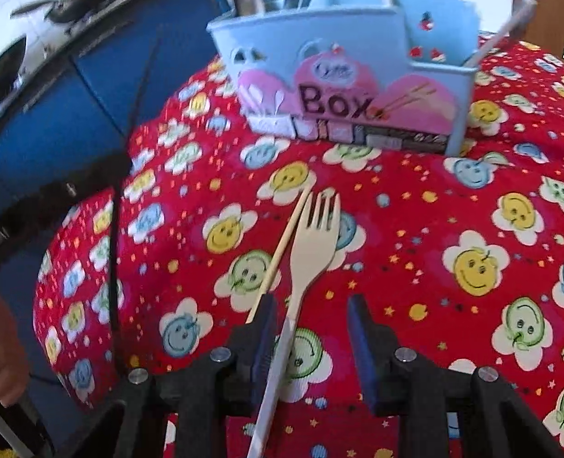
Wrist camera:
[request] distance from camera to the light wooden chopstick @ column 280, row 252? Round it.
[reply] roughly 16 centimetres
[request] distance from camera to the surface at column 107, row 178? Round it.
[reply] roughly 13 centimetres
[request] distance from camera to the cream wooden fork @ column 305, row 271? Round it.
[reply] roughly 15 centimetres
[request] distance from camera to the surface at column 74, row 288? Round it.
[reply] roughly 21 centimetres
